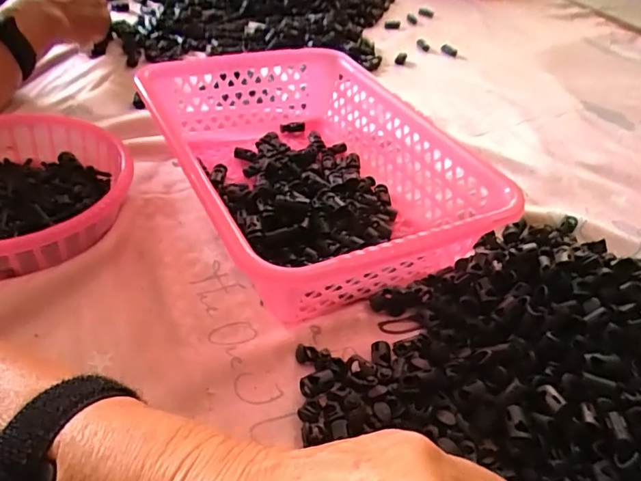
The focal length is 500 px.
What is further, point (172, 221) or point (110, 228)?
point (172, 221)

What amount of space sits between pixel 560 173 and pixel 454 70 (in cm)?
27.6

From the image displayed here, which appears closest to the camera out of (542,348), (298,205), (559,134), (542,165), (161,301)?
(542,348)

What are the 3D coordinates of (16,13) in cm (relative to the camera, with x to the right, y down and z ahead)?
(-30.2, -22.6, 49.7)

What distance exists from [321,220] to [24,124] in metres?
0.265

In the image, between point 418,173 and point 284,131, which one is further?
point 284,131

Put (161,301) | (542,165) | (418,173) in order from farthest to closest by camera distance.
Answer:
(542,165)
(418,173)
(161,301)

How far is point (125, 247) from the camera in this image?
372 millimetres

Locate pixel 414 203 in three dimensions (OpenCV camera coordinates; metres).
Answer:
(0.084, -0.033, 0.447)

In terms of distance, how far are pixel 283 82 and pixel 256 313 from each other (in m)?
0.285

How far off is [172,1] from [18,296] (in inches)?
23.84

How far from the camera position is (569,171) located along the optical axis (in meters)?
0.522

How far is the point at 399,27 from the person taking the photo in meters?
0.824

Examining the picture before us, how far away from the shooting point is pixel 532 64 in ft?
2.435

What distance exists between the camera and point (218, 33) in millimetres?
686

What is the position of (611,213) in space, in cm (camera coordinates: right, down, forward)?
(28.2, -2.6, 48.5)

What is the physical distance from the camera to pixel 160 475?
6.58 inches

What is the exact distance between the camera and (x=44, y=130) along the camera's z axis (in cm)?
42.8

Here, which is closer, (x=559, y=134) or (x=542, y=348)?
(x=542, y=348)

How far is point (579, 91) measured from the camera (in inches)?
27.41

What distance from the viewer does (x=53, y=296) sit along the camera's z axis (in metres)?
0.338

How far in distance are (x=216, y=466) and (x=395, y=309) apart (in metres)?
0.210

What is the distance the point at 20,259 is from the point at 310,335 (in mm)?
195
